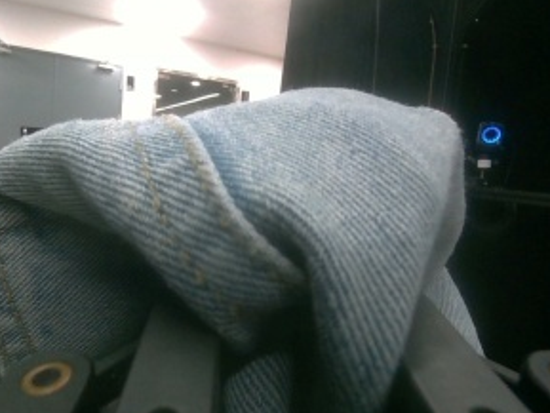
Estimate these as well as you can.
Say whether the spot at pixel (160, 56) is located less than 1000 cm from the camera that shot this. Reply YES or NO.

YES

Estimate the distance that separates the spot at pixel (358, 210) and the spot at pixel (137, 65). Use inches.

183 in

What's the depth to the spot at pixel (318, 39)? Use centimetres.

182 cm

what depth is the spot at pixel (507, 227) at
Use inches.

56 in

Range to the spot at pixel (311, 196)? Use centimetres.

7 cm

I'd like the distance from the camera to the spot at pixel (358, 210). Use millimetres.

66 mm

